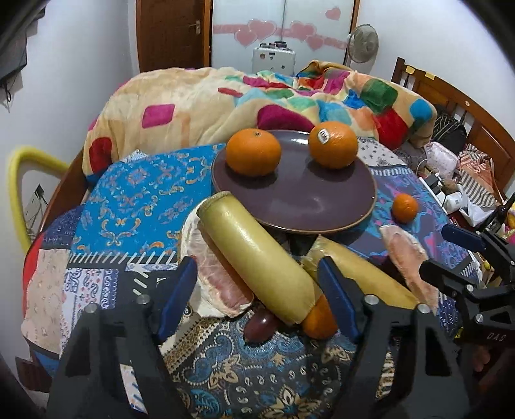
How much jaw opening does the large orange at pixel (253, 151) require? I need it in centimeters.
6.0 cm

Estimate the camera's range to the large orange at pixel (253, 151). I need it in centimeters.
19.9 cm

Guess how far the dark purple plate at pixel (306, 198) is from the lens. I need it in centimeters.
21.0 cm

